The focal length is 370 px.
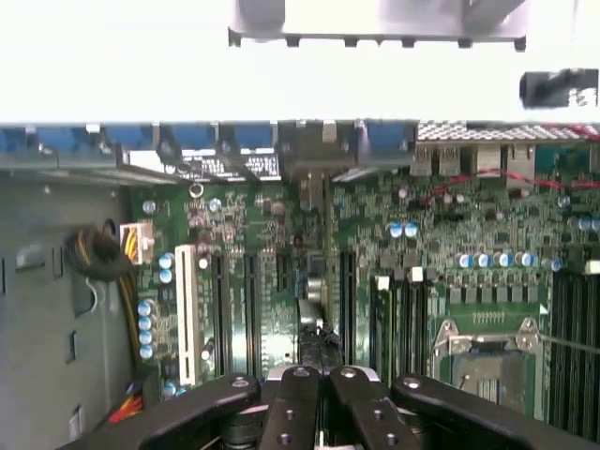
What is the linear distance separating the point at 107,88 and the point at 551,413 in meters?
0.316

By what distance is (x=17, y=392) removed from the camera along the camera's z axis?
0.143m

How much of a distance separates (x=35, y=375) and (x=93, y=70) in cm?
13.6

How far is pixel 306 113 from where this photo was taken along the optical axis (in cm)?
8.6

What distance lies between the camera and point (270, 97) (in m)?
0.085

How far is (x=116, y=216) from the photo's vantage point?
0.739 feet

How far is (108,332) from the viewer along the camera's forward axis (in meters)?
0.213

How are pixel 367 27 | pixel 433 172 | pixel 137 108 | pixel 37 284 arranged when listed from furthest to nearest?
pixel 367 27 → pixel 433 172 → pixel 37 284 → pixel 137 108

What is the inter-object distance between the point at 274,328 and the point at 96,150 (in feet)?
0.515

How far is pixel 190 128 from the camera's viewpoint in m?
0.112

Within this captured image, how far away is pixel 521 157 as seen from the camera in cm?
21.0

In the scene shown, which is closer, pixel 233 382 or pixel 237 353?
pixel 233 382

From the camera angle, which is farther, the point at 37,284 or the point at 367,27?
the point at 367,27

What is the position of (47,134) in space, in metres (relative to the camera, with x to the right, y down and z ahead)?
(-0.077, -0.029, 0.112)

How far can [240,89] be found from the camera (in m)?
0.085

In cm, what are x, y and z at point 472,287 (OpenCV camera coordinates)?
(11.4, 3.8, 24.2)

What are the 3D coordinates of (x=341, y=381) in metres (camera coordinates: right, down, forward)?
(0.012, 0.043, 0.105)

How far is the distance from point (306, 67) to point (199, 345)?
0.200 metres

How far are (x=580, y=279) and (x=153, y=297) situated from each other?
0.278m

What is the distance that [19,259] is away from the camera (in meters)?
0.145

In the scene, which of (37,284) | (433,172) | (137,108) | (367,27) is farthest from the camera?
(367,27)

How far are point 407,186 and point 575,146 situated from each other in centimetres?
9.9

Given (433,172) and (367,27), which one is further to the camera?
(367,27)
